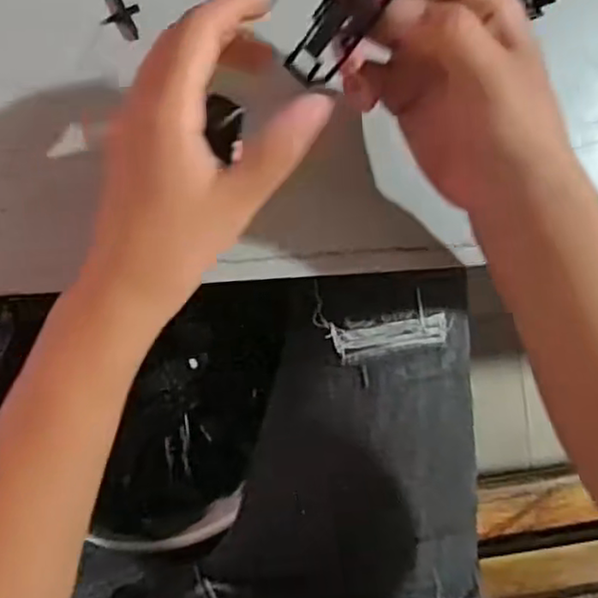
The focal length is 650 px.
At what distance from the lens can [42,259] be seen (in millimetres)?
334

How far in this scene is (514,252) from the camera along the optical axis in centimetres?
30.9

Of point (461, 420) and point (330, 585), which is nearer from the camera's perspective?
point (330, 585)

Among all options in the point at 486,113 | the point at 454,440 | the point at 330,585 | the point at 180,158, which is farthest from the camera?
the point at 454,440

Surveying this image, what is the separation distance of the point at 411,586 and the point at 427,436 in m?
0.10

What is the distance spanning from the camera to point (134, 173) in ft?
0.77

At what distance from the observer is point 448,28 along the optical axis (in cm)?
24.1

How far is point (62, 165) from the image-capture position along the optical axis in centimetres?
32.0

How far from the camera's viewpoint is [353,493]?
0.46 m

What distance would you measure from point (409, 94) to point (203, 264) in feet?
0.44

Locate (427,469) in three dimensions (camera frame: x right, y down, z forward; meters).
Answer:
(0.086, 0.115, 0.475)

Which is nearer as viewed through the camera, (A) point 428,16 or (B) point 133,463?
(A) point 428,16

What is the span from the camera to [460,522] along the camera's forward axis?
1.648ft

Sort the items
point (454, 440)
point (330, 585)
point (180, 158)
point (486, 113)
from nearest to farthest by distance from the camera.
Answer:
point (180, 158) → point (486, 113) → point (330, 585) → point (454, 440)

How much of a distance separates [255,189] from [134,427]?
1.092 feet

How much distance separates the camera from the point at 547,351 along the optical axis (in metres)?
0.33

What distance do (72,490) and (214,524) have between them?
0.927ft

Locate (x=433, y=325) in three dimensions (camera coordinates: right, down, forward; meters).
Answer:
(0.092, 0.017, 0.478)

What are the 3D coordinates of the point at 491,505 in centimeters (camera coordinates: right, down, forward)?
(17.8, 19.3, 66.7)

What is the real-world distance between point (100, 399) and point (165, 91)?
0.403ft

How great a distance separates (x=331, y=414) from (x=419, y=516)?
0.291 feet

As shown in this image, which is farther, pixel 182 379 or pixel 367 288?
pixel 182 379

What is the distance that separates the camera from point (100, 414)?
0.852ft
